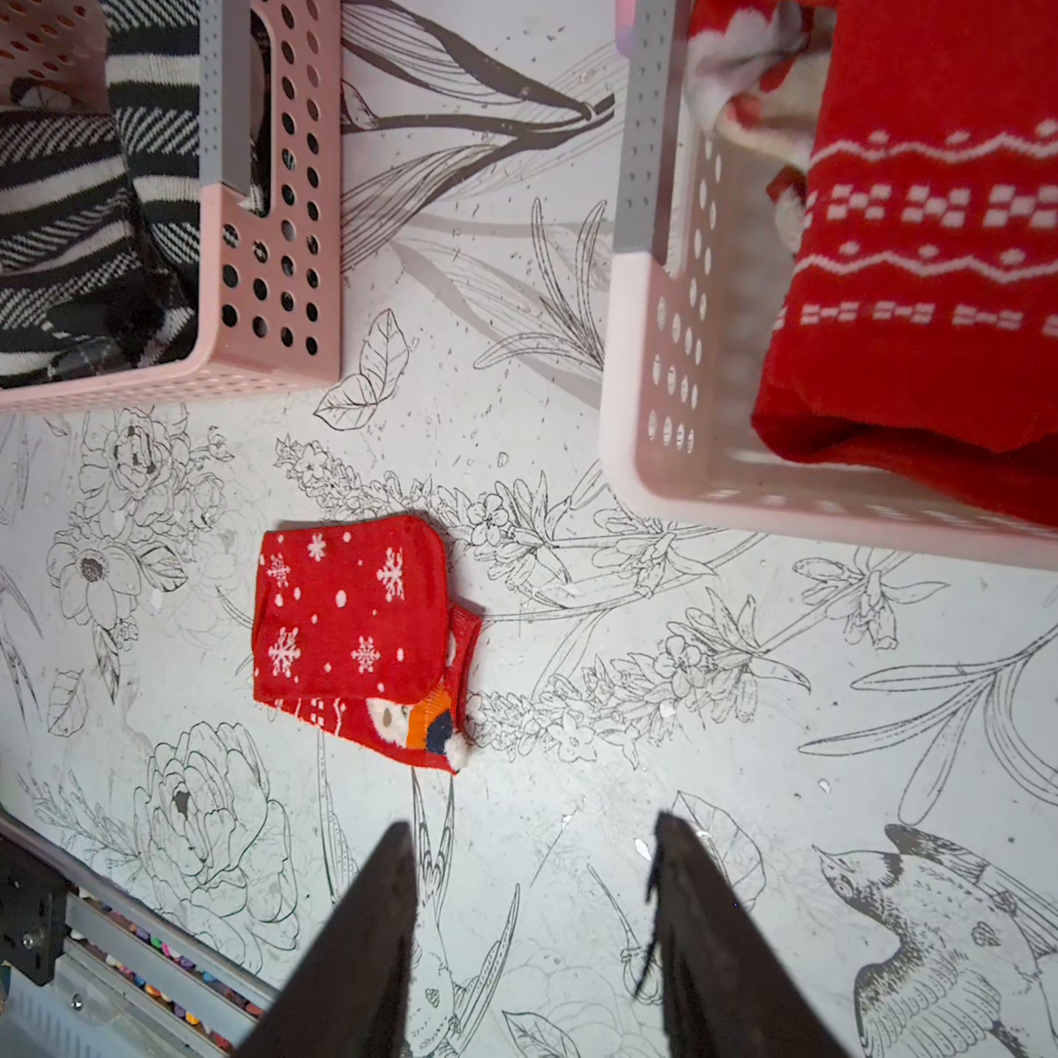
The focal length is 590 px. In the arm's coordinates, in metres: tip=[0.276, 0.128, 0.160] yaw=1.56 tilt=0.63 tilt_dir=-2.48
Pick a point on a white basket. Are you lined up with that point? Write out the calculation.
White basket: at (699, 284)
Where the gripper would land, going straight down: (696, 664)
Gap right in the image ≈ 0.007 m
Gap up in the image ≈ 0.126 m
Image right, in the arm's axes = (cos(yaw), sin(yaw)) = (cos(1.56), sin(1.56)) = (0.011, 1.000)
Image up, in the arm's axes = (-sin(yaw), cos(yaw)) = (-1.000, 0.011)
Move = gap right * image right + gap up * image up = 0.007 * (0.011, 1.000) + 0.126 * (-1.000, 0.011) = (-0.126, 0.008) m
New position = tip + move = (0.276, 0.128) + (-0.126, 0.008) = (0.150, 0.136) m
Distance to move = sqrt((-0.126)^2 + 0.008^2) = 0.126 m
Lined up (within 0.02 m)? 0.126 >= 0.02, so no
